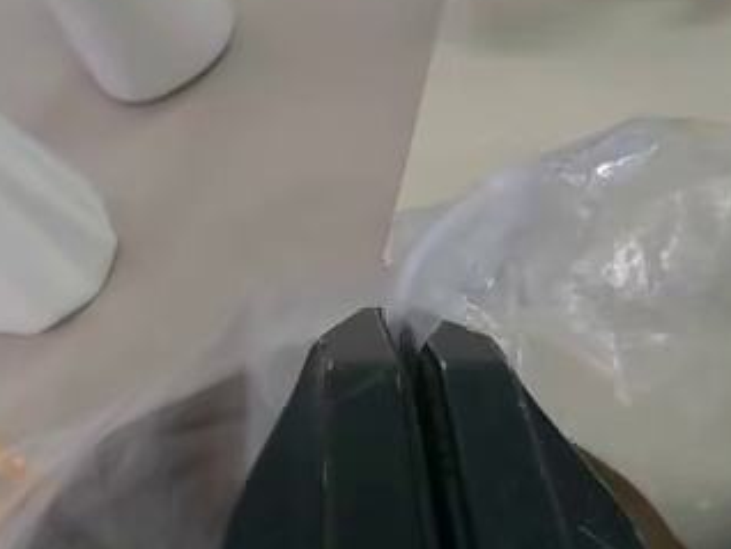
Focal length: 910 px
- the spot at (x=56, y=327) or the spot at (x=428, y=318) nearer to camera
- The spot at (x=428, y=318).
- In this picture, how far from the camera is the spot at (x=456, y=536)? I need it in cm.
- Approx. 6.5 centimeters.
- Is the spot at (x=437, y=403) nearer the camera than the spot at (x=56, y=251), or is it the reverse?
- The spot at (x=437, y=403).
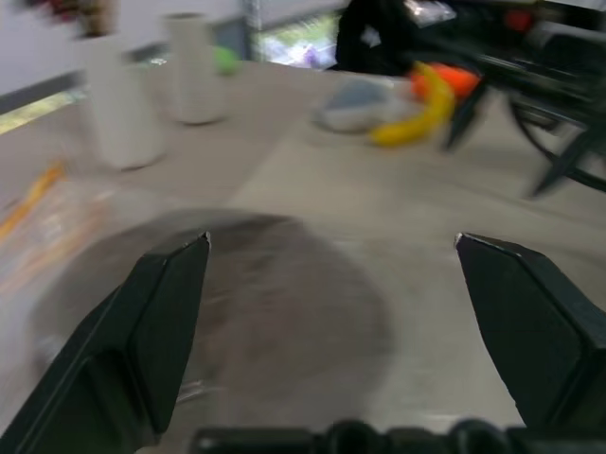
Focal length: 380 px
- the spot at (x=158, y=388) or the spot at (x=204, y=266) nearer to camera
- The spot at (x=158, y=388).
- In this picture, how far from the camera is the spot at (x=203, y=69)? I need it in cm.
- Approx. 48.6 centimeters.
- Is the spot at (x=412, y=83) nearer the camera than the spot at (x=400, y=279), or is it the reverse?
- The spot at (x=400, y=279).
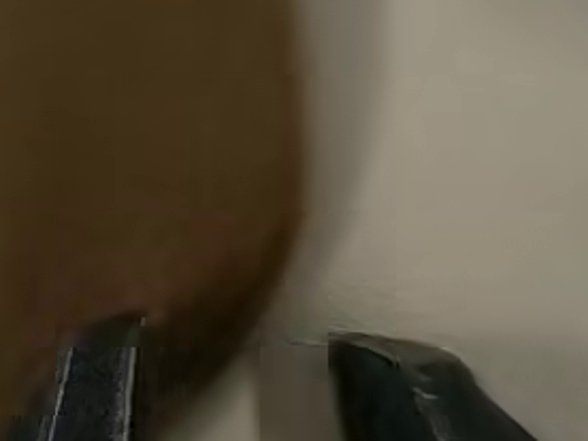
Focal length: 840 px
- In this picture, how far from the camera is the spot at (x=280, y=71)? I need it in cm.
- Approx. 13.4 centimeters.
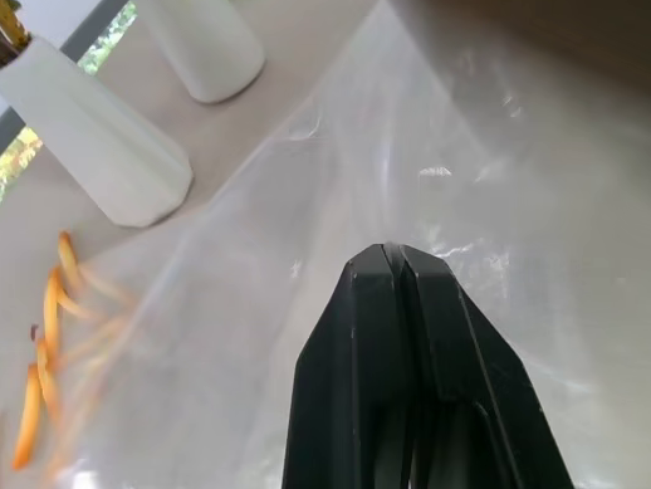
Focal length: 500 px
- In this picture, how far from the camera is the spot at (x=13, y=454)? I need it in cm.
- Approx. 30.6 centimeters.
